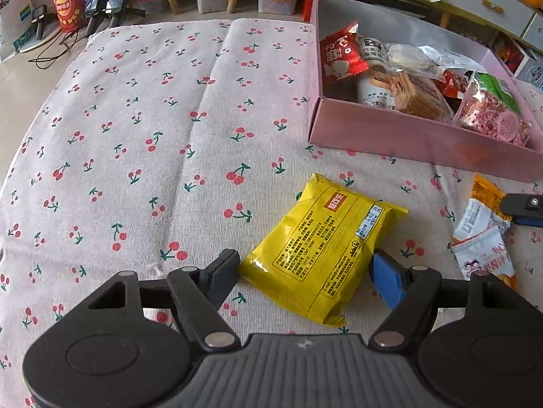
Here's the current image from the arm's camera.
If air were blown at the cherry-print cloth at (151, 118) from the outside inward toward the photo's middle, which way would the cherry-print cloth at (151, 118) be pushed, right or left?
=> right
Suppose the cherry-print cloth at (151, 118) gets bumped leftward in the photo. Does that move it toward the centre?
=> no
